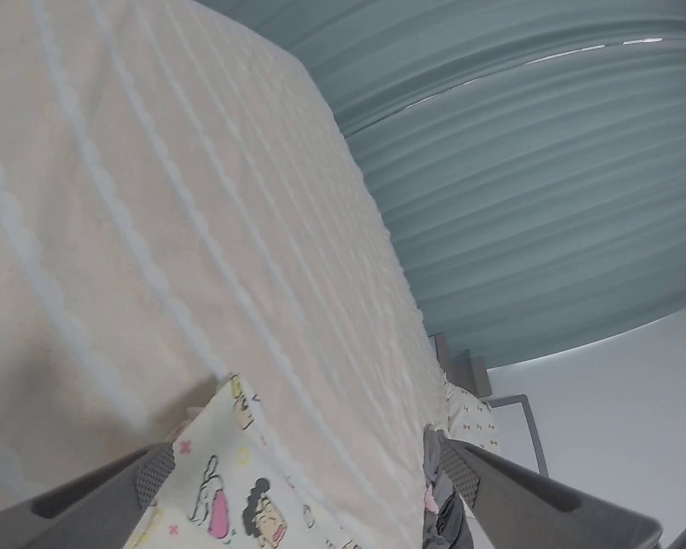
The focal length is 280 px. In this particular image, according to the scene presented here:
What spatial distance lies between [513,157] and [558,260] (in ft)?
2.011

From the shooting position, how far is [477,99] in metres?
1.139

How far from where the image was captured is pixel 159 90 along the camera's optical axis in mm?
249

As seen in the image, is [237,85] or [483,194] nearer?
[237,85]

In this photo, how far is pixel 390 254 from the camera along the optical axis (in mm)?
1119

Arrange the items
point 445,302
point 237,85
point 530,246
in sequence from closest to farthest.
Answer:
1. point 237,85
2. point 530,246
3. point 445,302

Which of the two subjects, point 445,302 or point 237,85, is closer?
point 237,85

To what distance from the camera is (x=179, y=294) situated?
0.202 meters

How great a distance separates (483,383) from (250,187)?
5.988 ft

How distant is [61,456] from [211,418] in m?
0.093

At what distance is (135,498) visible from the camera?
54mm

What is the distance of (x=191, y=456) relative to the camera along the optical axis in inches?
5.03

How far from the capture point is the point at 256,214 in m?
0.348

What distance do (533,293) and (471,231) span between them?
54.7 cm

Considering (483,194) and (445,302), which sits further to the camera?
(445,302)

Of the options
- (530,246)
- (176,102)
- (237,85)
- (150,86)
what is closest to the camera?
(150,86)

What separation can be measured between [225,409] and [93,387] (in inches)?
3.44

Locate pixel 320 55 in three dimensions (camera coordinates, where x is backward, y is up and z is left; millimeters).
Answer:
(-1149, 1021, 75)

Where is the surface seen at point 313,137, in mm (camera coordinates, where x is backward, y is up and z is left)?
(-712, 359, 69)

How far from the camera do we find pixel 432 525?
556mm

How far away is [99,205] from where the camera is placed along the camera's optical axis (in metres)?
0.157

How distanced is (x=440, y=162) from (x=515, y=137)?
0.381 m

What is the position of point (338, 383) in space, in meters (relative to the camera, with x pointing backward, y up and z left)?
(-0.390, -0.157, 0.004)
